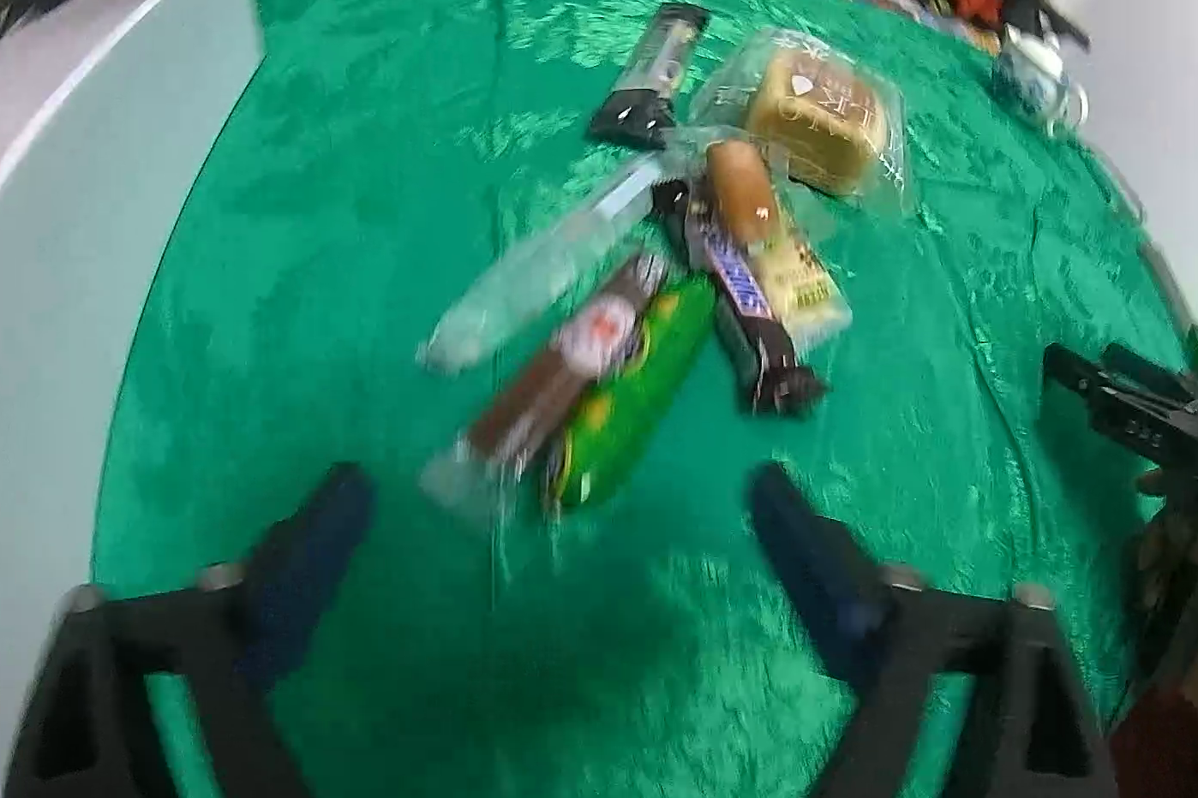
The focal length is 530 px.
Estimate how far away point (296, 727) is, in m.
0.107
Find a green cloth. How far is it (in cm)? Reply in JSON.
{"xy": [293, 249], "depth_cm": 20.4}
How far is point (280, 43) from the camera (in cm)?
31.6
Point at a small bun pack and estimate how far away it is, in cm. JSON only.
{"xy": [747, 198], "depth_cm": 19.0}
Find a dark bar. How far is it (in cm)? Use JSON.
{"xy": [649, 78], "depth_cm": 26.1}
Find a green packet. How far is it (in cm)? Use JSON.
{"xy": [627, 412], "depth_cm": 15.2}
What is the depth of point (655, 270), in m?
0.185
